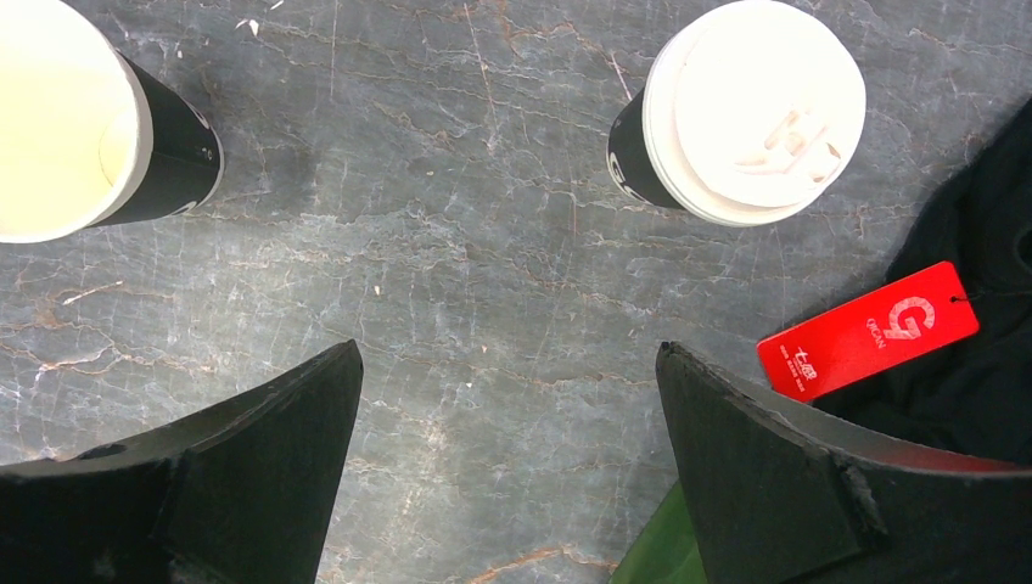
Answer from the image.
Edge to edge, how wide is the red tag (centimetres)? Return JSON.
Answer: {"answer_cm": 4.9}
